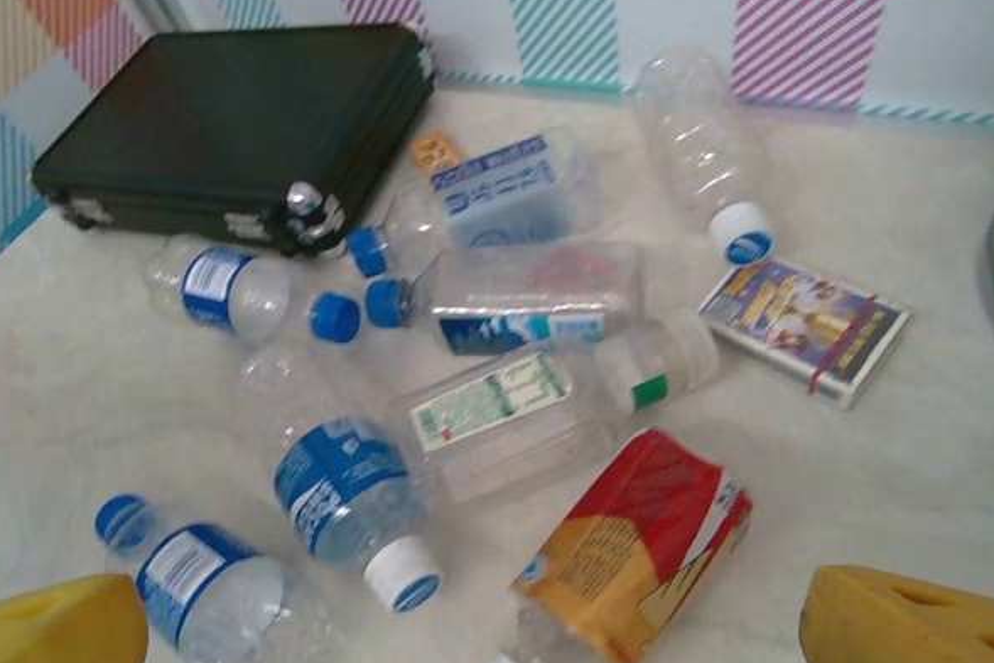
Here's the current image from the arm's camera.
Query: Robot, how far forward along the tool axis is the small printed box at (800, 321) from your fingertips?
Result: Looks like 248 mm.
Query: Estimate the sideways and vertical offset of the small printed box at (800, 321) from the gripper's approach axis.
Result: It's 173 mm right and 61 mm down.
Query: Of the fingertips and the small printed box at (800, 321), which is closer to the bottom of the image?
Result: The fingertips are closer to the bottom edge than the small printed box at (800, 321).
